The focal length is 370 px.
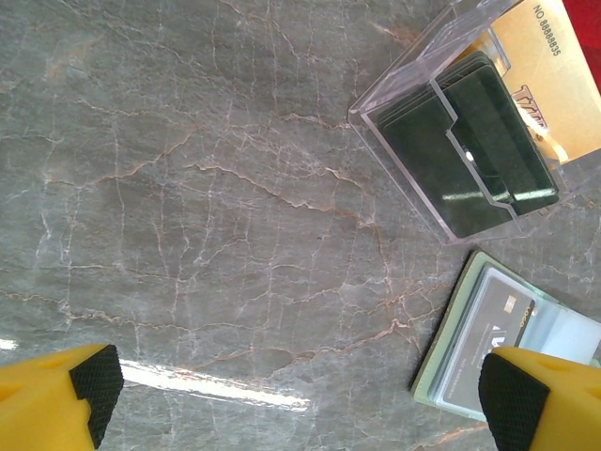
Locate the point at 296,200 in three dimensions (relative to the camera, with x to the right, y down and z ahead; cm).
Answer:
(0.0, -1.3, 18.8)

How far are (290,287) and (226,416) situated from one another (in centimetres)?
7.5

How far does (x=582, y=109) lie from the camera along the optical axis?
7.05 inches

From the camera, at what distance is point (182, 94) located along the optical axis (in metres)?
0.160

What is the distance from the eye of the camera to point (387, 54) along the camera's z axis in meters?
0.196

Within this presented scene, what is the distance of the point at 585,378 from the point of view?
2.82 inches

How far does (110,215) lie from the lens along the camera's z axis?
0.156m

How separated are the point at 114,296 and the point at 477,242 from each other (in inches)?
8.51

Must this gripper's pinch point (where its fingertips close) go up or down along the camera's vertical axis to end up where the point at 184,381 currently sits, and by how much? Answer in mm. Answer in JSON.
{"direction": "down", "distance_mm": 41}

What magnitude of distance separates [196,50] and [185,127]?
34 mm

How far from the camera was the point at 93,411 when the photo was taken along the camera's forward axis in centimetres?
8.3

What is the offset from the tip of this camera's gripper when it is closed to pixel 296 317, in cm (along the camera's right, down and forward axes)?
(-0.1, 1.4, 10.4)

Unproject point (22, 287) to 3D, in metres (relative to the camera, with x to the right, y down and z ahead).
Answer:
(-0.110, 0.025, 0.147)

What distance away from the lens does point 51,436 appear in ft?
0.229

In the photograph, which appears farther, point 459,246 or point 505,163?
point 459,246

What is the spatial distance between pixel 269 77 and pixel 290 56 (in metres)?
0.015

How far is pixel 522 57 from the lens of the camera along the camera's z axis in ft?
0.559

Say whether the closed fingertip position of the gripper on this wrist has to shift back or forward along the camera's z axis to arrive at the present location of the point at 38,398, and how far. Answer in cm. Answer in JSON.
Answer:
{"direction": "back", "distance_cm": 2.7}

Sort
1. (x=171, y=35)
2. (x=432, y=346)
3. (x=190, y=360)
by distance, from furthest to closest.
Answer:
(x=432, y=346)
(x=190, y=360)
(x=171, y=35)

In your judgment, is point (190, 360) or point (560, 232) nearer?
point (190, 360)

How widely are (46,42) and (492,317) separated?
11.01 inches

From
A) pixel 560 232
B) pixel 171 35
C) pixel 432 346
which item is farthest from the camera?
pixel 560 232

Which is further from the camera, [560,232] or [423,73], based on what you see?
[560,232]

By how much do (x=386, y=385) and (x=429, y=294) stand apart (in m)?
0.063

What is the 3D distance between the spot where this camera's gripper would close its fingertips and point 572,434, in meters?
0.056

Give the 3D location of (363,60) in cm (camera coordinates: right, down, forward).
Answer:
(3.5, -8.6, 19.1)

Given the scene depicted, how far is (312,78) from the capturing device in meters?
0.182
